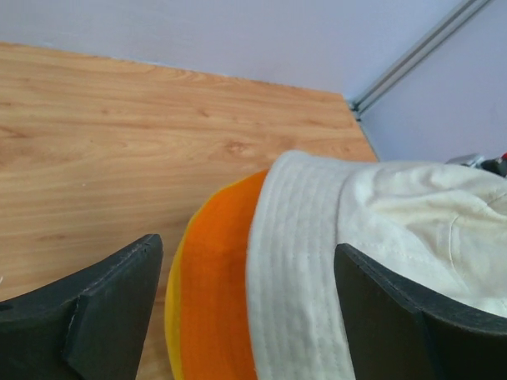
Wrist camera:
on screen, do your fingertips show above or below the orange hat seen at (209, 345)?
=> above
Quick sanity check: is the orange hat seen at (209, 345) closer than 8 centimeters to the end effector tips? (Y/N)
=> N
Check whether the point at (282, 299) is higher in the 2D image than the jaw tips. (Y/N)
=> N
